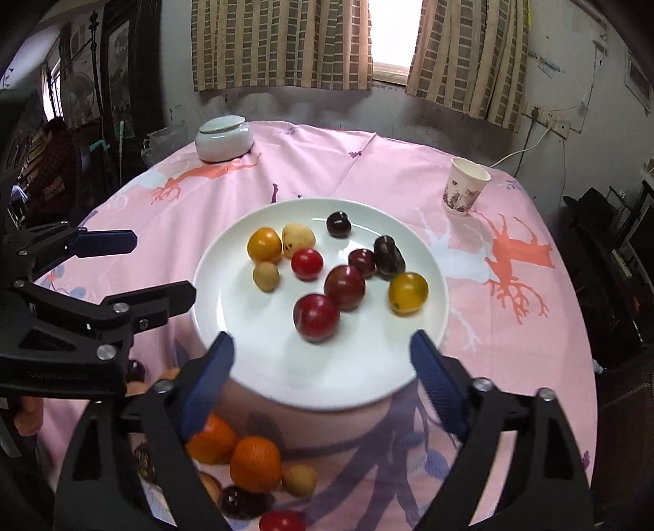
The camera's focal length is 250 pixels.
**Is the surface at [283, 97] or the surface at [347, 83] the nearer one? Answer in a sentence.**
Checking the surface at [283, 97] against the surface at [347, 83], the one with less depth is the surface at [347, 83].

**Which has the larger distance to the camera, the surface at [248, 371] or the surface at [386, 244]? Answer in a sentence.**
Comparing the surface at [248, 371] with the surface at [386, 244], the object at greater depth is the surface at [386, 244].

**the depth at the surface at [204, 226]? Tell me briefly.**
The surface at [204, 226] sits 0.331m from the camera.

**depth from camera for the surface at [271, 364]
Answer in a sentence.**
By my estimate, the surface at [271, 364] is 0.203m from the camera.

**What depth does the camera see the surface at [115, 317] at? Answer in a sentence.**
Along the camera's viewing axis, the surface at [115, 317] is 0.069m out.

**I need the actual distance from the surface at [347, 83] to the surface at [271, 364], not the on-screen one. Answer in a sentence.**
The direct distance between the surface at [347, 83] and the surface at [271, 364] works out to 1.014m.

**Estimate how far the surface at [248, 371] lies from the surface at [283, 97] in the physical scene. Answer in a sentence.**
A string stretched from the surface at [283, 97] to the surface at [248, 371] would measure 1.212m.

